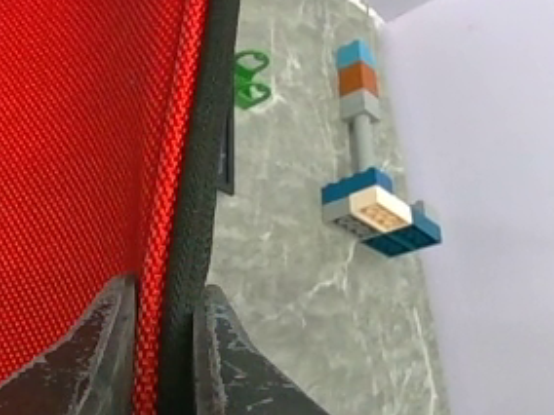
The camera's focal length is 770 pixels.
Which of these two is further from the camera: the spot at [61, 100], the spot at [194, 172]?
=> spot at [61, 100]
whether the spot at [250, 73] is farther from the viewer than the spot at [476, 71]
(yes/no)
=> No.
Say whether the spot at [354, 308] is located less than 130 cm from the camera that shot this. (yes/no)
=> Yes.
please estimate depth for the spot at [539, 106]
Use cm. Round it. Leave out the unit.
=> 91
